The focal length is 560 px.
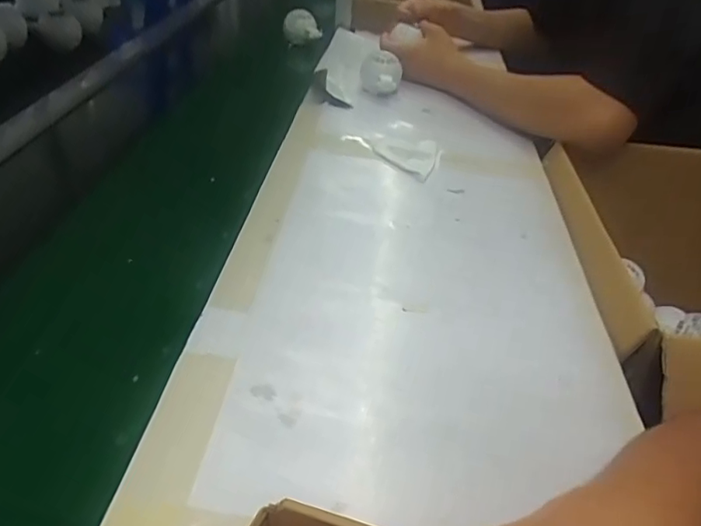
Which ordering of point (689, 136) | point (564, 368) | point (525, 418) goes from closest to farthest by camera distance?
point (525, 418) < point (564, 368) < point (689, 136)

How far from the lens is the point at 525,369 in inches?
17.30

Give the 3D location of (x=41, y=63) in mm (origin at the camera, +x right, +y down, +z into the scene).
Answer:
(-483, -312, 871)

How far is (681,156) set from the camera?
2.392ft

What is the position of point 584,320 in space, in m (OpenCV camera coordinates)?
(0.206, 0.051, 0.491)

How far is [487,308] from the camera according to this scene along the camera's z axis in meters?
0.501

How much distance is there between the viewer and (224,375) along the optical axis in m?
0.401

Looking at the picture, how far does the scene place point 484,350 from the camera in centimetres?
45.3

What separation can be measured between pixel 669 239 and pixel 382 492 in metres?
0.689

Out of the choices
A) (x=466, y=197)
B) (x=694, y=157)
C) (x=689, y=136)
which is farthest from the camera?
(x=689, y=136)

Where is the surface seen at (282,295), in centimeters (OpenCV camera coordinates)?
(-6.0, 2.8, 48.8)

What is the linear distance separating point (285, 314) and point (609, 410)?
25.8 centimetres

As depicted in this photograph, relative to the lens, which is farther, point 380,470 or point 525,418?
point 525,418

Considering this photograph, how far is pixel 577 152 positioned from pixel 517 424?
439 millimetres

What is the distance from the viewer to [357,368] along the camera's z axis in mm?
421

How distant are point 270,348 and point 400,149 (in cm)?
35.7

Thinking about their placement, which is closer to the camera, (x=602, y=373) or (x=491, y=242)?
(x=602, y=373)

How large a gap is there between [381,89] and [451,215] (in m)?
0.317

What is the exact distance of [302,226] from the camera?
0.572 m

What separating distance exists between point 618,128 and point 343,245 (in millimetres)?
398

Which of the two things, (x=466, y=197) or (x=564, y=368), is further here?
(x=466, y=197)

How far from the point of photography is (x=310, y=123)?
763 mm

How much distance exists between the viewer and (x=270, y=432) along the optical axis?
366 mm
